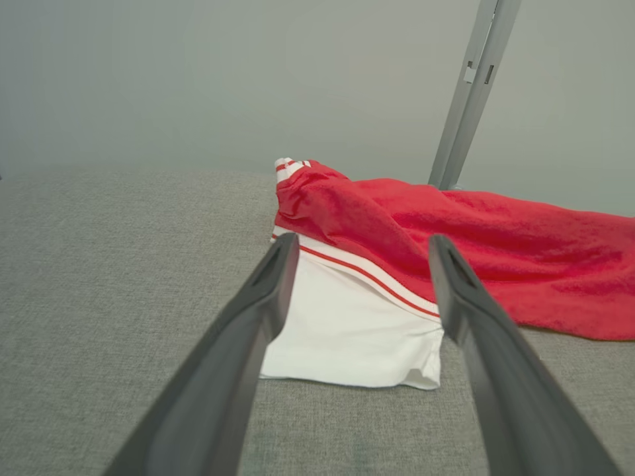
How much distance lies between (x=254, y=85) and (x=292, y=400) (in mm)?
581

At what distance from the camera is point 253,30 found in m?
0.55

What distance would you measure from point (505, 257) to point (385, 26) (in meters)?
0.48

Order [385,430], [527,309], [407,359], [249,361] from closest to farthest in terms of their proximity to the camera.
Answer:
[249,361]
[385,430]
[407,359]
[527,309]

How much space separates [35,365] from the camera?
185mm

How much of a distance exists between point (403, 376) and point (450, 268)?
0.12 meters

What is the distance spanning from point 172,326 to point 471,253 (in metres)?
0.22

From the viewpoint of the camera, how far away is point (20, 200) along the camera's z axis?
1.043 ft

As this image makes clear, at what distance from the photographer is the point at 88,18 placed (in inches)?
21.68

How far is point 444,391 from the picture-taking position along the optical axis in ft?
0.60

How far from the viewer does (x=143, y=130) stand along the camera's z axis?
664 millimetres

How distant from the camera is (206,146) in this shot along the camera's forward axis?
0.68m

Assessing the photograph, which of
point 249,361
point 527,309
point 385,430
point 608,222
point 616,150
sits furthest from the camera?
point 616,150

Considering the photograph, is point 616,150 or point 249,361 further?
point 616,150

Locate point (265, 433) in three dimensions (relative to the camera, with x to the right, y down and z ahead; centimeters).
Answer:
(-2.6, 9.7, 16.5)

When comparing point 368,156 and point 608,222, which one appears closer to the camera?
point 608,222

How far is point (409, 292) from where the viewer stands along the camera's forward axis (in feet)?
0.75

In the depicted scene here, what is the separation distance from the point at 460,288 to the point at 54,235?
0.31 m

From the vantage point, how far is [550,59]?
0.56 m

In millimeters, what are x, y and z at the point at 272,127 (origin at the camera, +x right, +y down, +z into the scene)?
(-91, -223, 654)

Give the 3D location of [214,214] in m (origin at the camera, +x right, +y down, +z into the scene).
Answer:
(-0.096, -0.022, 0.311)

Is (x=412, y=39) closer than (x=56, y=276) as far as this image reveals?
No

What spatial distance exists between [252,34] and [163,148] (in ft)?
0.96
